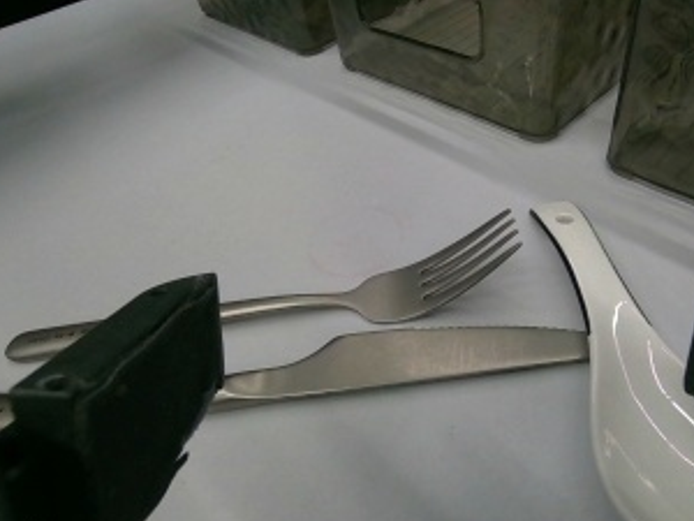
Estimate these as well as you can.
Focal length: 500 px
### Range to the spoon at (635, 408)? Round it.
Roughly 12 centimetres.

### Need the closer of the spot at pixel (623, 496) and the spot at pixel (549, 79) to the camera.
The spot at pixel (623, 496).

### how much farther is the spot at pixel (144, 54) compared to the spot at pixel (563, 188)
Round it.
Roughly 19 centimetres.

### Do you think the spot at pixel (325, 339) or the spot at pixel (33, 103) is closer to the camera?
The spot at pixel (325, 339).

